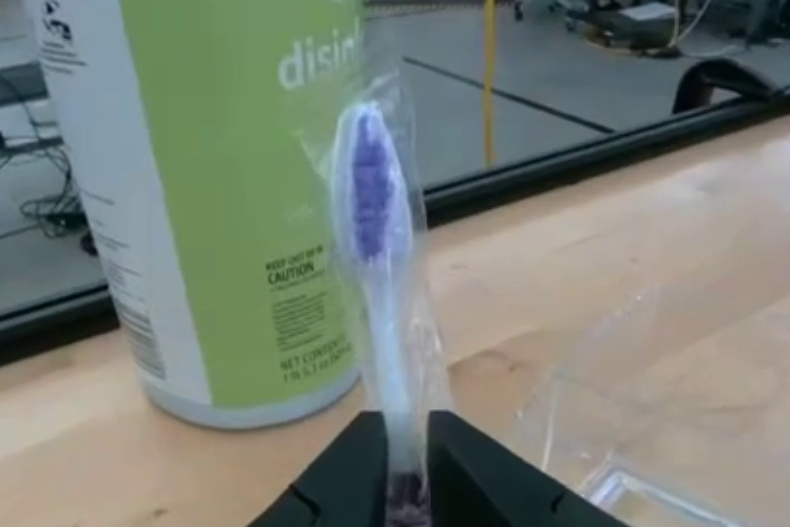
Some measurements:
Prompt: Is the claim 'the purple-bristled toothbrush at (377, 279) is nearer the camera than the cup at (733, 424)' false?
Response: no

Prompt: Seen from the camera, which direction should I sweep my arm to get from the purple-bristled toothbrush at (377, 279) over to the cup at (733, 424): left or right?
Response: right

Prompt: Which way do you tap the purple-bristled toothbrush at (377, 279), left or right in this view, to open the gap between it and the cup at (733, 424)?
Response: left

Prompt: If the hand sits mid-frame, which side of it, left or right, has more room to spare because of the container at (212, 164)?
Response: right

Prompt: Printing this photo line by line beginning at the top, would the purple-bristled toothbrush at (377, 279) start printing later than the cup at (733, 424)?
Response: no

